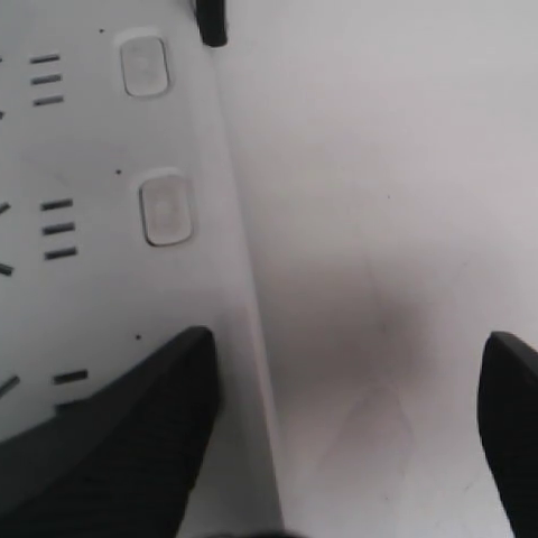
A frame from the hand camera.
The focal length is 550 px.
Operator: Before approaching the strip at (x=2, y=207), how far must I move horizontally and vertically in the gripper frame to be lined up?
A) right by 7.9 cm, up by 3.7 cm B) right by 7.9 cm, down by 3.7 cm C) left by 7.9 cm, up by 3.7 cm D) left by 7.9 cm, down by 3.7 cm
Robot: C) left by 7.9 cm, up by 3.7 cm
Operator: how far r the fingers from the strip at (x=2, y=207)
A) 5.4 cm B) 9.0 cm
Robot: B) 9.0 cm
